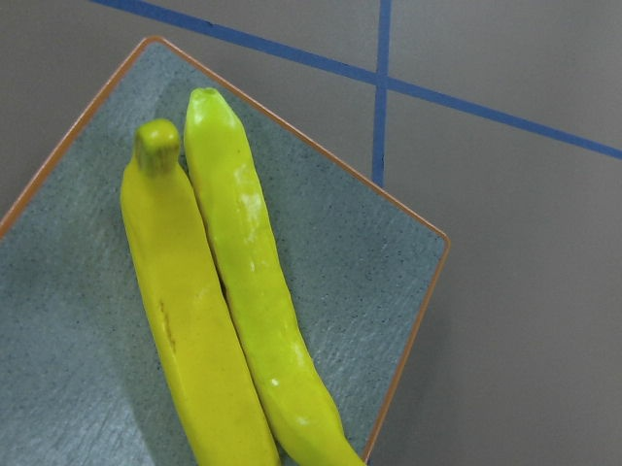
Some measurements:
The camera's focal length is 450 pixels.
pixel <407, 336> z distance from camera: 26.6 centimetres
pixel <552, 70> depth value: 43.6 centimetres
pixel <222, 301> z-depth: 22.5 centimetres
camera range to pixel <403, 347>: 26.5 centimetres
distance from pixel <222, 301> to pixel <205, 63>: 16.3 centimetres
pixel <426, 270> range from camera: 27.5 centimetres
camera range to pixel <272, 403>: 22.3 centimetres
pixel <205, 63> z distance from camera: 29.5 centimetres
